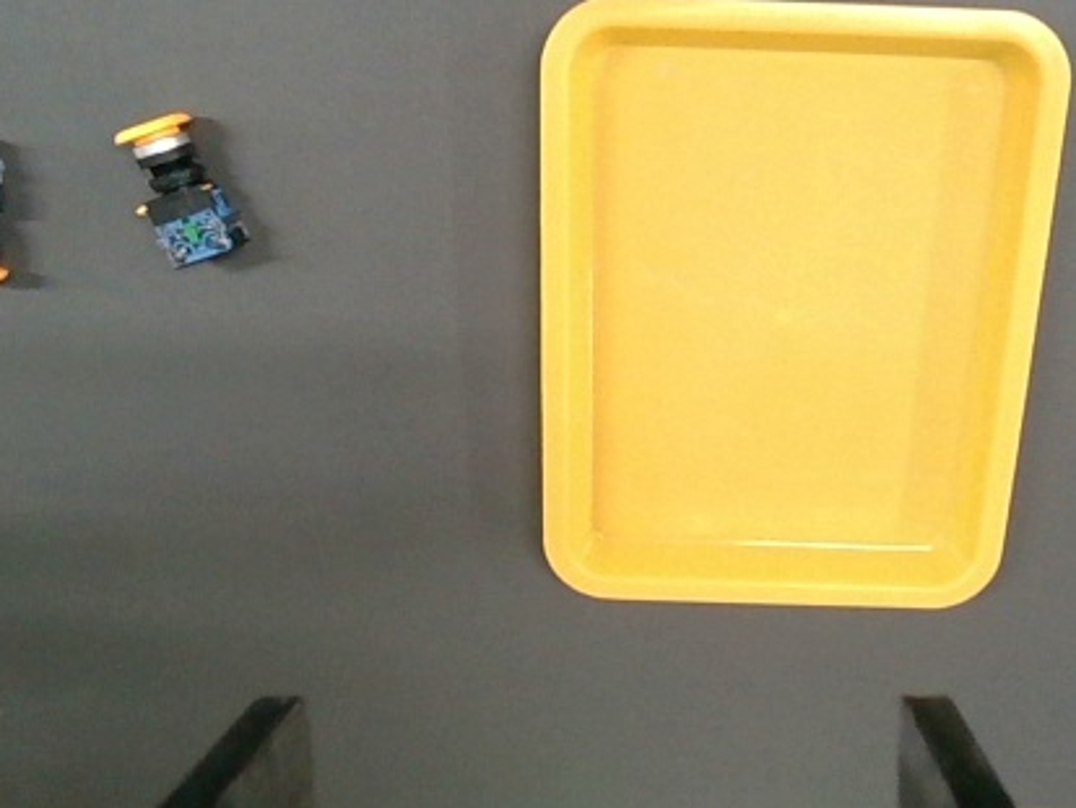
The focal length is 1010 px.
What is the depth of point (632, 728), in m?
0.65
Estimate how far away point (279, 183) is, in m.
0.55
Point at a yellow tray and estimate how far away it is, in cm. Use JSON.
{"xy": [804, 9], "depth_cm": 49.8}
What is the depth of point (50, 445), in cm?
60.2
